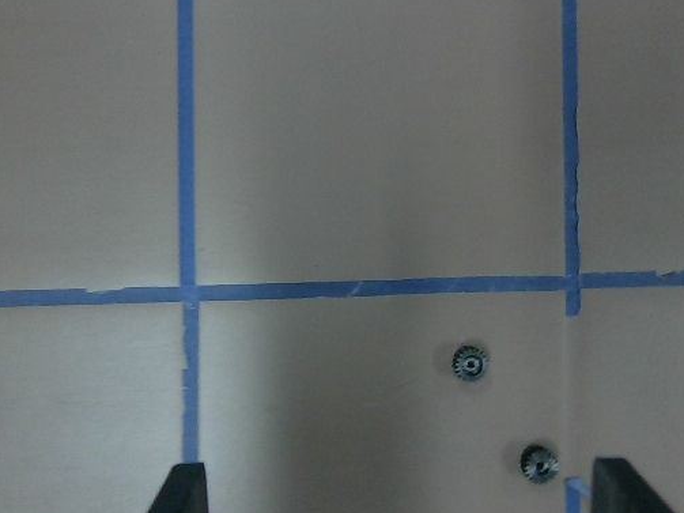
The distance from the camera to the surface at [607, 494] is 136 mm.
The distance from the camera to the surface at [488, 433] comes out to 401 mm.
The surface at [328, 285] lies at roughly 399 mm from the camera.
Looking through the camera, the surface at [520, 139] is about 402 mm away.
